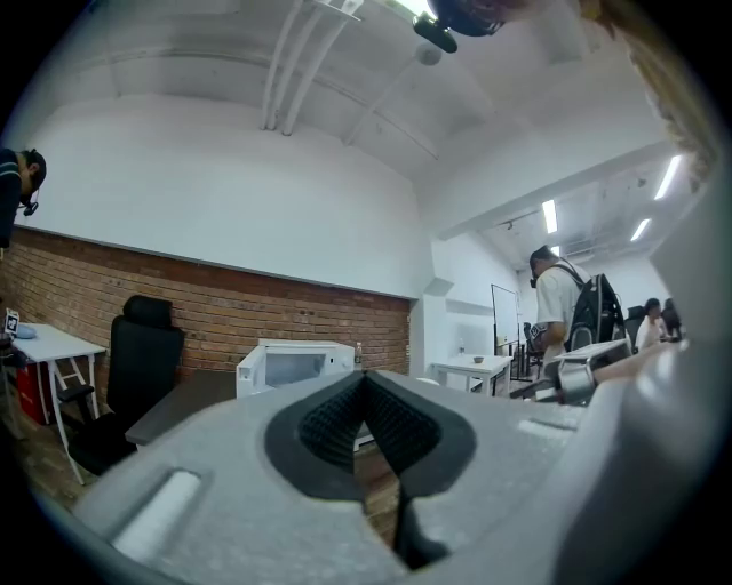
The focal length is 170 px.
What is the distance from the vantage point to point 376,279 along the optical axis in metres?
1.52

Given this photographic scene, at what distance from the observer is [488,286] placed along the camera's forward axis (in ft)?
9.99

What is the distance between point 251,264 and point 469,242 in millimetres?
3330

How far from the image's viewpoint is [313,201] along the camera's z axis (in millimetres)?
1304

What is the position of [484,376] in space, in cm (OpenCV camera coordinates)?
(95.7, 69.9, 114.9)

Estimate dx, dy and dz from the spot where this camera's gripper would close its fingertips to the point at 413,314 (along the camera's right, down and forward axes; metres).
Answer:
(0.507, 0.213, 1.704)

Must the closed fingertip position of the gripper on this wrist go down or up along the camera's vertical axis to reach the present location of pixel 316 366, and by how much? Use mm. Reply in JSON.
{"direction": "down", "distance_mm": 383}

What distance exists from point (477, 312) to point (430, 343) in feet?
5.85

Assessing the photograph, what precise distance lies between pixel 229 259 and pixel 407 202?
1980 mm

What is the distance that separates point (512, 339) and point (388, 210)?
9.577ft

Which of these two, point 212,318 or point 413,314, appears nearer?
point 212,318

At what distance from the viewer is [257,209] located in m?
1.05

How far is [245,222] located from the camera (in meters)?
0.99

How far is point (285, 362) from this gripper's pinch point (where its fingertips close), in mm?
1011

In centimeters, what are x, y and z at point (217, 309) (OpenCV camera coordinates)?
(-96.9, 12.5, 92.9)

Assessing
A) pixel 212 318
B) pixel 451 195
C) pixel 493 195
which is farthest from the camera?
pixel 451 195

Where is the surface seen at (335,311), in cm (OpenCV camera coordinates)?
(-24.5, 17.4, 139.5)

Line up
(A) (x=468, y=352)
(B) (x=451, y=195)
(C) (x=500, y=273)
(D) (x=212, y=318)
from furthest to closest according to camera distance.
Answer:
(C) (x=500, y=273)
(A) (x=468, y=352)
(B) (x=451, y=195)
(D) (x=212, y=318)

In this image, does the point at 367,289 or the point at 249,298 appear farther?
the point at 367,289

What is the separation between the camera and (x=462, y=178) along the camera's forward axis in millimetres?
1554

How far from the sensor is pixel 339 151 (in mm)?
1551

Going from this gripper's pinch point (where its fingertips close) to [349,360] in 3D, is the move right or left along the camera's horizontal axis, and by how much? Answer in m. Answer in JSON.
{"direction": "left", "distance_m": 0.089}

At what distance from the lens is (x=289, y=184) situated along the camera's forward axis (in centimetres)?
120.6

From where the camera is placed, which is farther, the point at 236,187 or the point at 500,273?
the point at 500,273

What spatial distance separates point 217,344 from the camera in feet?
2.92

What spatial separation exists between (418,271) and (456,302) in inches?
35.97

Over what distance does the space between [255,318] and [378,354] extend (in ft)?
3.53
